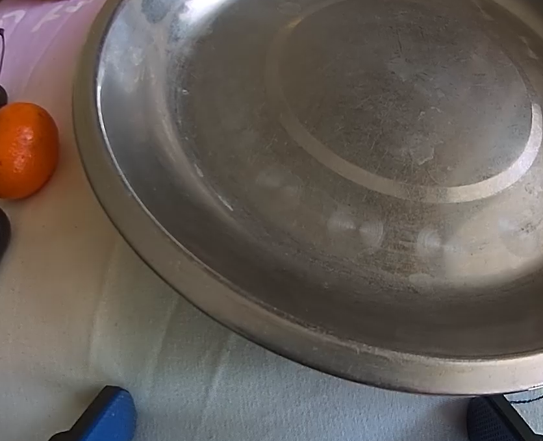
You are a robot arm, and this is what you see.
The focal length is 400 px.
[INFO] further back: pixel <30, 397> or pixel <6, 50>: Pixel <6, 50>
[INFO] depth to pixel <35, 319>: 0.108 m
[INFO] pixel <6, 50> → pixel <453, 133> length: 0.228 m
